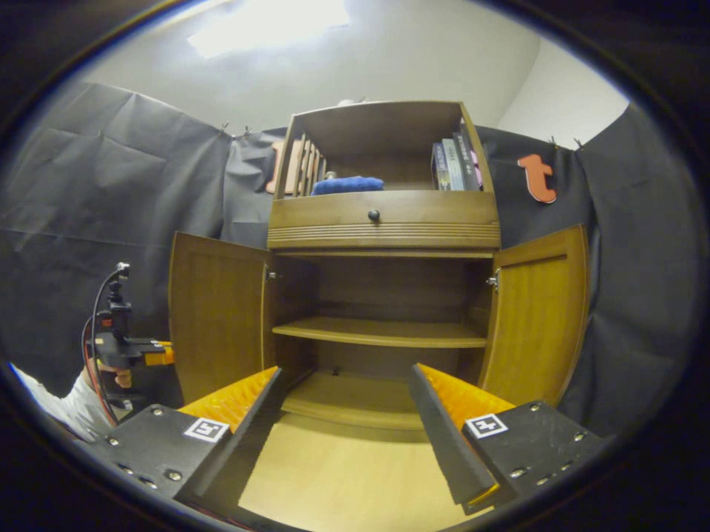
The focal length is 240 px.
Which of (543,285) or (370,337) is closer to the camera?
(543,285)

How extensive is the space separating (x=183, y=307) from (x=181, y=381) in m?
0.16

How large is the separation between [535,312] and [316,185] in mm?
582

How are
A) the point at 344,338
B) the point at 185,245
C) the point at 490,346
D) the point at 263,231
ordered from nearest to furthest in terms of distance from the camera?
1. the point at 185,245
2. the point at 490,346
3. the point at 344,338
4. the point at 263,231

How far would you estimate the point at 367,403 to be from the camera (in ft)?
1.94

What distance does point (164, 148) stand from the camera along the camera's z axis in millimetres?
582

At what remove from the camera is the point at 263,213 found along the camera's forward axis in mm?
966

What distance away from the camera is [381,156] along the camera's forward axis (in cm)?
96.8

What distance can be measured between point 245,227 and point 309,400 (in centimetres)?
78.3

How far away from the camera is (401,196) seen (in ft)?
1.71

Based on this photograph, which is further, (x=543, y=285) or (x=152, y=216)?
(x=152, y=216)

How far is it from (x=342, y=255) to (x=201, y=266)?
303mm

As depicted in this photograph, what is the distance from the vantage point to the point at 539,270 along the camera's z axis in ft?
0.88

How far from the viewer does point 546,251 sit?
9.66 inches

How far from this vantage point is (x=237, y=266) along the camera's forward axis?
47.4 cm

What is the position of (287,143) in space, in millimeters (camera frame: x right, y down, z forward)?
(-217, -460, 665)

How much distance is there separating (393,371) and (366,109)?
109.3cm

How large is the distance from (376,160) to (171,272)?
3.111 feet

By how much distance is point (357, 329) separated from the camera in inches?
24.90

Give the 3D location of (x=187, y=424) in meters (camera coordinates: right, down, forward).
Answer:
(-0.066, 0.071, 0.056)

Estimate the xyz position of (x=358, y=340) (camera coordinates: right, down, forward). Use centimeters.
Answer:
(0.9, 19.5, 51.9)

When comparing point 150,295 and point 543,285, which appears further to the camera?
point 150,295

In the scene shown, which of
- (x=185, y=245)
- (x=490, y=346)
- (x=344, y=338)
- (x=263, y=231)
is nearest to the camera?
(x=185, y=245)
